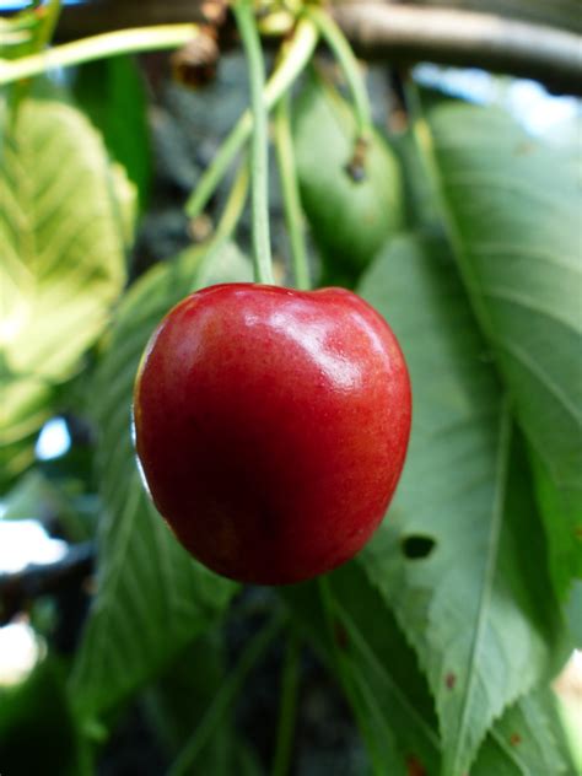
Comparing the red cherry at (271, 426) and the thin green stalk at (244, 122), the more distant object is the thin green stalk.
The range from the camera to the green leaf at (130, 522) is 12 cm.
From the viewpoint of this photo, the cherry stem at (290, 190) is 12 cm away.
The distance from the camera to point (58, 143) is 15 cm.
